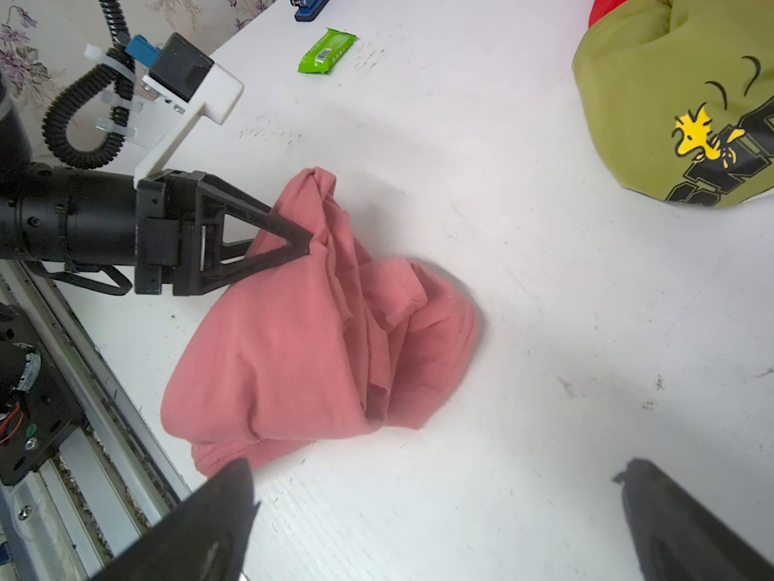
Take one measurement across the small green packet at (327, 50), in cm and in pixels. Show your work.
True span ≈ 7.9 cm
Opposite edges: (308, 73), (343, 32)
Span in pixels = √((343 - 308)² + (73 - 32)²) = 54 px
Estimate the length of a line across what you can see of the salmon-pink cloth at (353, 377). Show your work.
True span ≈ 16.8 cm
Opposite edges: (223, 296), (425, 422)
Span in pixels = √((425 - 223)² + (422 - 296)²) = 238 px
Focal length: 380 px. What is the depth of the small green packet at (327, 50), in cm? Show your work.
Distance = focal length · true span / span in pixels = 380 · 7.9 / 54 = 55.6 cm
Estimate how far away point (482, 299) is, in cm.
32.8
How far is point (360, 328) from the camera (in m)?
0.260
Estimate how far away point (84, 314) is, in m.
0.412
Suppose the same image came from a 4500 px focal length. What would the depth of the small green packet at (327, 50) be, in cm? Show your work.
Distance = focal length · true span / span in pixels = 4500 · 7.9 / 54 = 658.3 cm
